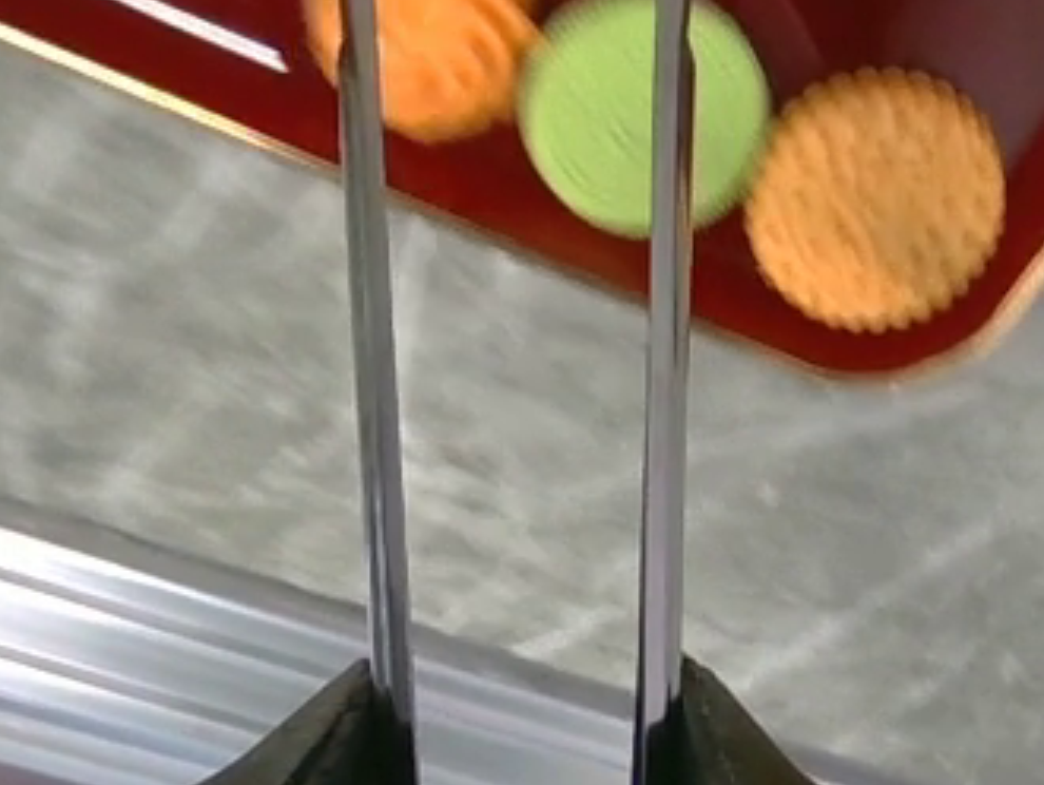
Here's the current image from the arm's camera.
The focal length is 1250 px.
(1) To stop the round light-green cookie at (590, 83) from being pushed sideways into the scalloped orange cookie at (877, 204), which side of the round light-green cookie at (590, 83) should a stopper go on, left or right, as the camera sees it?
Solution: Right
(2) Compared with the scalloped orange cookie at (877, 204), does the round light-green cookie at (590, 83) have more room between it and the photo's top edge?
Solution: No
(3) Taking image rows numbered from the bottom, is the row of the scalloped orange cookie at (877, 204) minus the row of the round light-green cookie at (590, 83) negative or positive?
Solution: Negative
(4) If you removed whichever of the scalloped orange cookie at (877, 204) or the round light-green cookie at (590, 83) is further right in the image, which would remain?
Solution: The round light-green cookie
